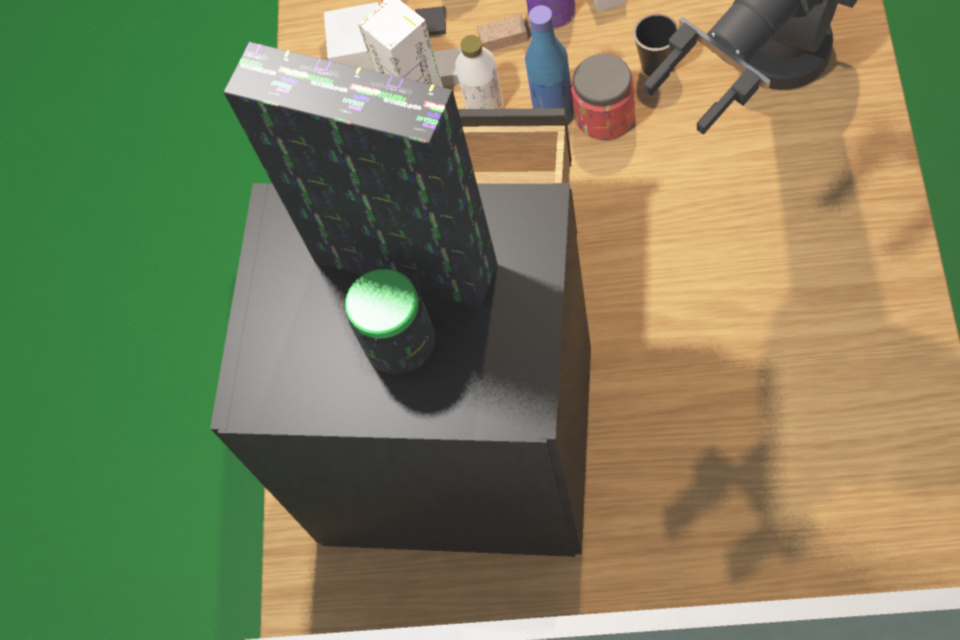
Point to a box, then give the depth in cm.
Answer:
(503, 33), 192.9 cm

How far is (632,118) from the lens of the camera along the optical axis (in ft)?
6.051

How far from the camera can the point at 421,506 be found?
1.448 meters

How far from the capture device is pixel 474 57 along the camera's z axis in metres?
1.777

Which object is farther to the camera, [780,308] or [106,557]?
[106,557]

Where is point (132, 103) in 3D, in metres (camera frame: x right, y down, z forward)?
(-0.759, -0.473, 2.781)

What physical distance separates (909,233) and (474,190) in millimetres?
822

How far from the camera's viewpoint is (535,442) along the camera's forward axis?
121.7cm

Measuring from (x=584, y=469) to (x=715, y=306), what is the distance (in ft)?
0.971

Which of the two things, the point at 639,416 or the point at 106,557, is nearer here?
the point at 639,416

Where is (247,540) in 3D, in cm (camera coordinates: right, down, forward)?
(-42.4, 40.2, 232.3)

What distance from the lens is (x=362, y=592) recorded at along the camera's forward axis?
1.619 m

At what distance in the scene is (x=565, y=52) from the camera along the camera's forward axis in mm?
1752

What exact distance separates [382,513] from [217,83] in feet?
5.097

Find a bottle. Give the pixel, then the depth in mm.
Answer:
[478,75], 1797 mm

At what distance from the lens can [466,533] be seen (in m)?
1.539

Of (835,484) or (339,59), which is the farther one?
(339,59)

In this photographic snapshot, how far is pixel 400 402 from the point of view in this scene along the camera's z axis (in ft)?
4.105

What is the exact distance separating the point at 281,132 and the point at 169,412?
147.4cm
